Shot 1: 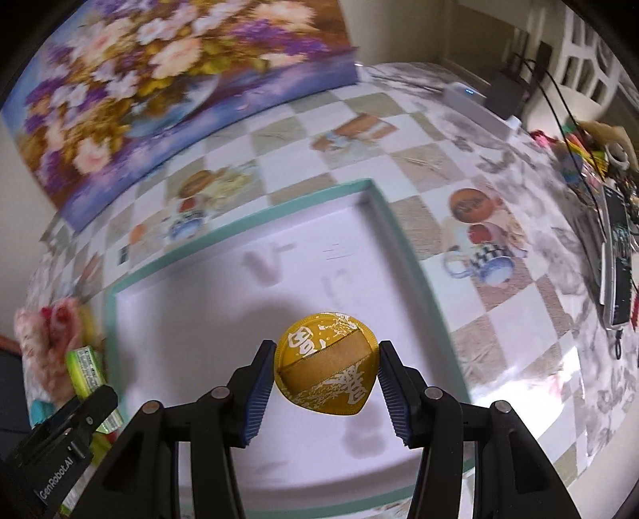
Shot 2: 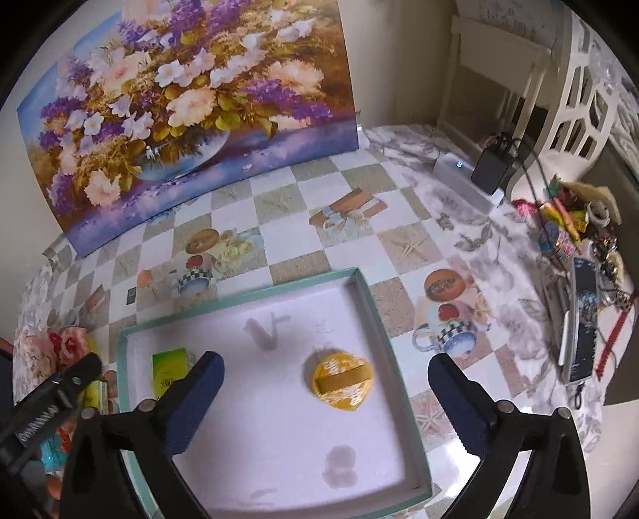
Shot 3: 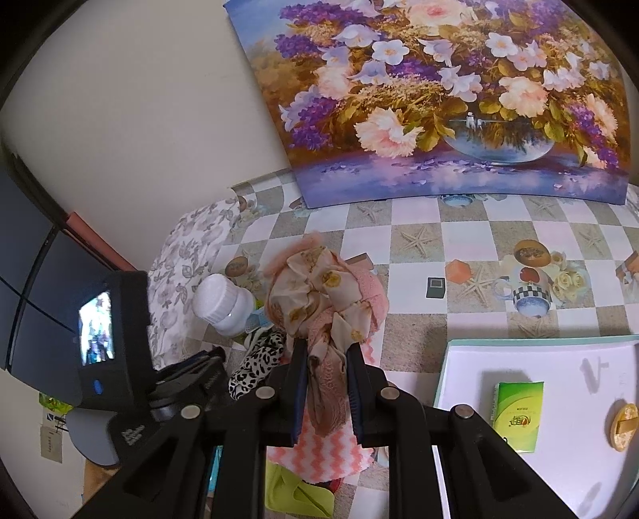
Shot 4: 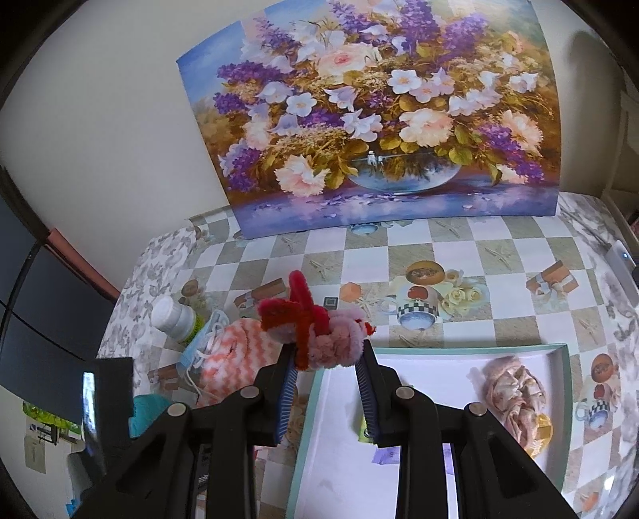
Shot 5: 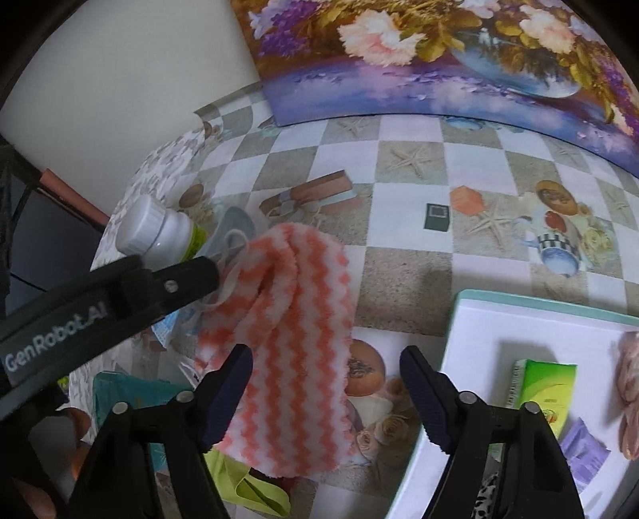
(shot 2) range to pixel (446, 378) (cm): 8.4
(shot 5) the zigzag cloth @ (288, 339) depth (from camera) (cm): 14.4
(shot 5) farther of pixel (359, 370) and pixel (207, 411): pixel (359, 370)
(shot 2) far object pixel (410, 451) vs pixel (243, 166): pixel (243, 166)
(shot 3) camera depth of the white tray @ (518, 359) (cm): 17.0
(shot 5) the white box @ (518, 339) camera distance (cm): 12.4
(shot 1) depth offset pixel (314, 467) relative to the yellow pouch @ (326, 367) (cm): 4.3
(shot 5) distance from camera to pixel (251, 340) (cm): 12.9
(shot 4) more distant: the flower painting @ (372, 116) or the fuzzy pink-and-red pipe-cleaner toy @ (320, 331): flower painting
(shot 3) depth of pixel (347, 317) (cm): 11.5
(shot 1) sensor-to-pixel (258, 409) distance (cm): 7.9
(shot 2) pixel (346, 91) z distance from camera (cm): 29.5
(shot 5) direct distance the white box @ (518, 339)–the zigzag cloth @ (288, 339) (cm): 15.4
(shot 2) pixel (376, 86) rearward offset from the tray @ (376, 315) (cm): 13.8
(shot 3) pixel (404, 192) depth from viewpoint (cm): 32.2
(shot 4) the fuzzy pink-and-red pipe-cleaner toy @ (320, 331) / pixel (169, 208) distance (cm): 68.3
